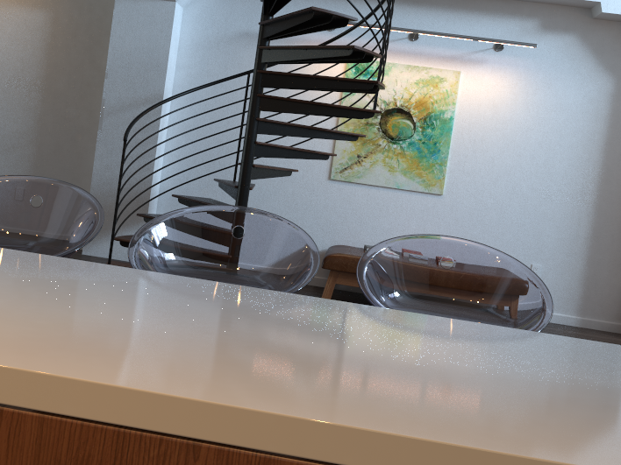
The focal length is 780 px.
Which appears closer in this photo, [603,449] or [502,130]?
[603,449]

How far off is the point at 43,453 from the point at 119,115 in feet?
22.1

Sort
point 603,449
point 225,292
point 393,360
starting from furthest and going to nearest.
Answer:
point 225,292 → point 393,360 → point 603,449

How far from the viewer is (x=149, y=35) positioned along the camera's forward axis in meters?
7.33

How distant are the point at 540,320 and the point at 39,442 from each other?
1.40 meters

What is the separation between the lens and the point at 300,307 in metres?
1.71

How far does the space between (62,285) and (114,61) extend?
20.4 ft

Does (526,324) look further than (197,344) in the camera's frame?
Yes

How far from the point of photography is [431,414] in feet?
3.51

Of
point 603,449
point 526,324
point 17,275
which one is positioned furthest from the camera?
point 526,324

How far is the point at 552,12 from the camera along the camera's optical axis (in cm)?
735

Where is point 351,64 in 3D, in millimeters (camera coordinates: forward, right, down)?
(7505, 396, -1636)

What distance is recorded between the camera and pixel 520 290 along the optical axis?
87.8 inches

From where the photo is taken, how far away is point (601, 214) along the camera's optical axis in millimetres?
7468

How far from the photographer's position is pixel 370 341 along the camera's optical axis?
1.47m

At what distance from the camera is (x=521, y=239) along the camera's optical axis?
7537mm

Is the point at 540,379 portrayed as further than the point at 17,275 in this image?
No

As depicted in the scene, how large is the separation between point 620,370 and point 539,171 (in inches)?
244

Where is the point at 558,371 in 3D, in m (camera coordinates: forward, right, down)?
(1.45, 0.45, 0.25)

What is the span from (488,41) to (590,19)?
1.03 m

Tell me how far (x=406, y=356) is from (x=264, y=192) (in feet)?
20.8

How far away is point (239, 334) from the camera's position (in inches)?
53.7

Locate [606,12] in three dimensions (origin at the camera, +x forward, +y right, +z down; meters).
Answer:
(7.03, 2.66, -1.98)
